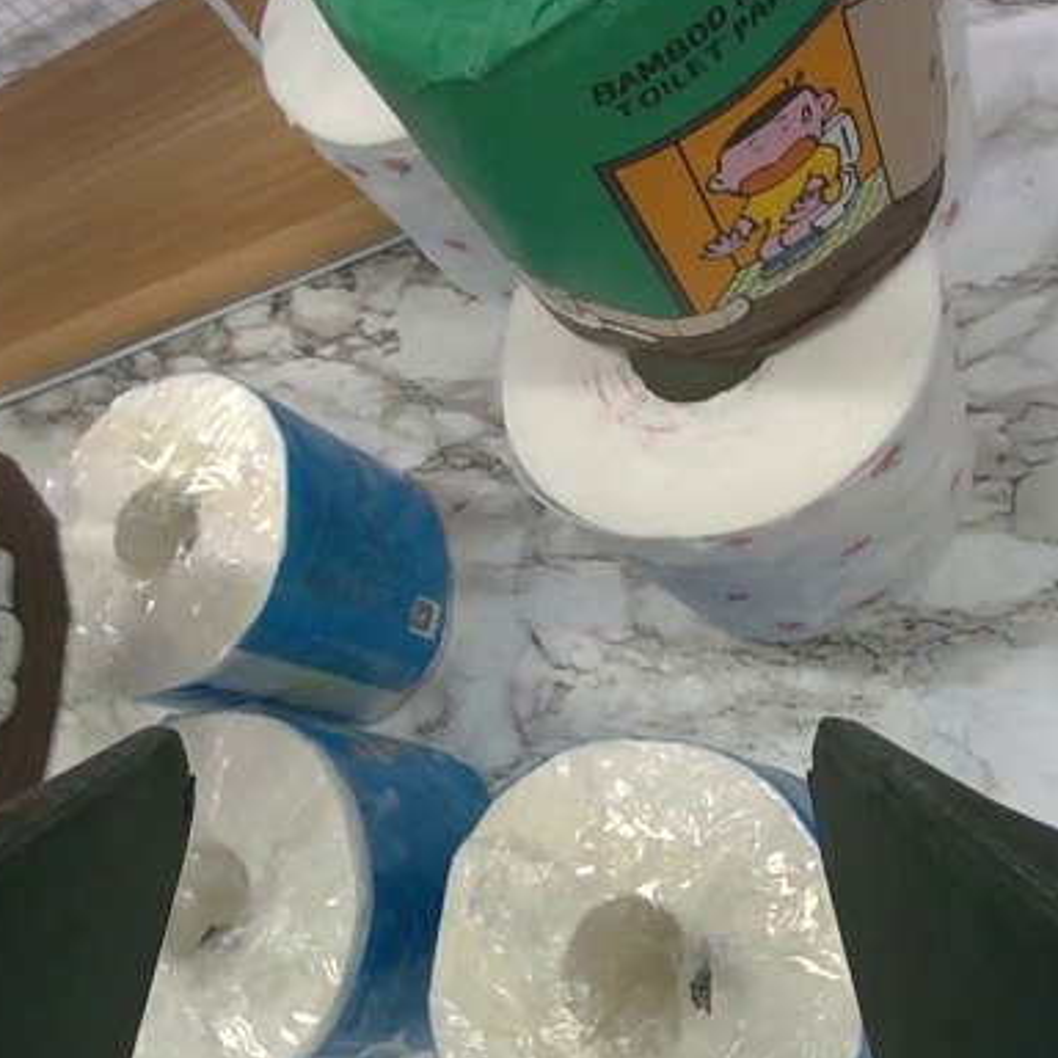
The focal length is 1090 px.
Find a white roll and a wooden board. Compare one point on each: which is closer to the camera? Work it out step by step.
White roll: at (315, 78), depth ~ 34.3 cm
Wooden board: at (136, 188), depth ~ 52.7 cm
Comparison: 34.3 < 52.7
Closer: white roll
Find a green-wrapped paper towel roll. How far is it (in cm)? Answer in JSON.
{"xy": [692, 130], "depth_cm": 18.4}
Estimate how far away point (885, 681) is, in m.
0.341
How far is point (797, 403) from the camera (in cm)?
25.1
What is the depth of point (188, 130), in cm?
52.0
